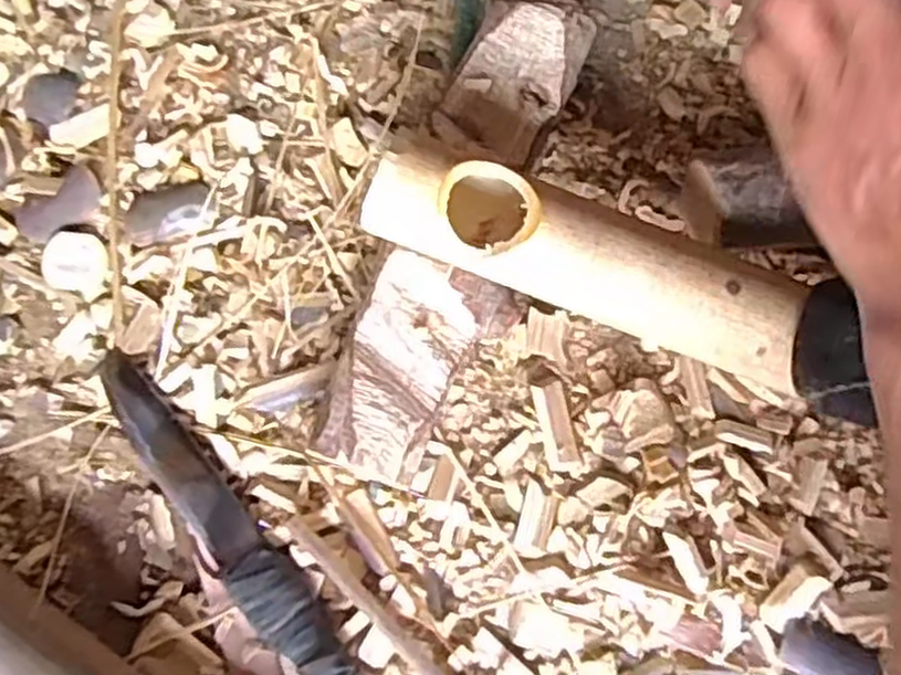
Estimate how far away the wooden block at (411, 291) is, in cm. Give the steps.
Opposite edges: (562, 0), (376, 483)
Actual size ~ 33.5 cm
Apparent size = sqrt((562 - 376)**2 + (483 - 0)**2) = 518 px
Focal length ~ 840 px
Distance from the camera = focal length * actual size / apparent size = 840 * 33.5 / 518 = 54.3 cm
